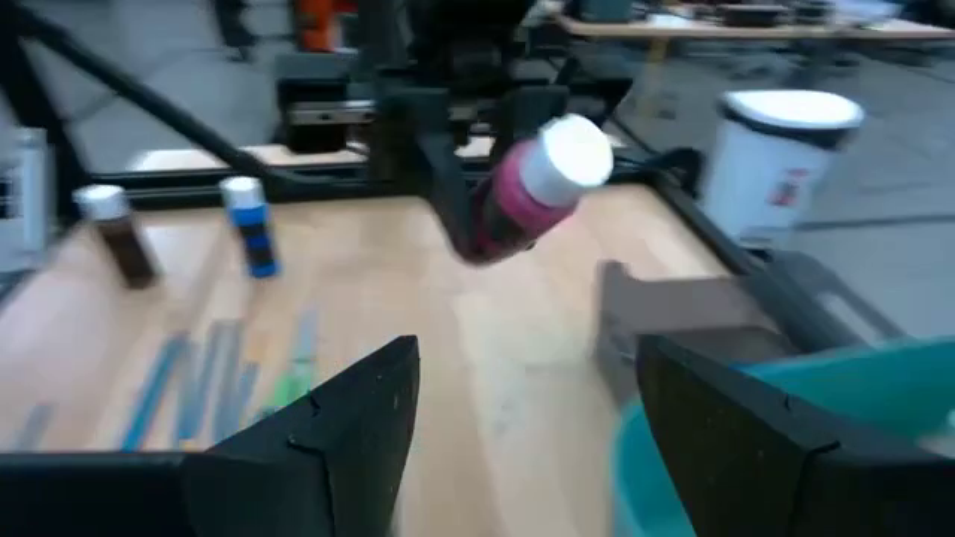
Prompt: If this shot were printed on clear film and looked at from the front, would the blue bottle at pixel [246, 206] appear on the left or right of the pink paint bottle at pixel [558, 164]? Return JSON.
Response: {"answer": "left"}

Prompt: If the pink paint bottle at pixel [558, 164] were stacked directly on top of the blue bottle at pixel [246, 206], which way would the pink paint bottle at pixel [558, 164] have to shift sideways in the image: left or right? Return JSON.
Response: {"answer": "left"}

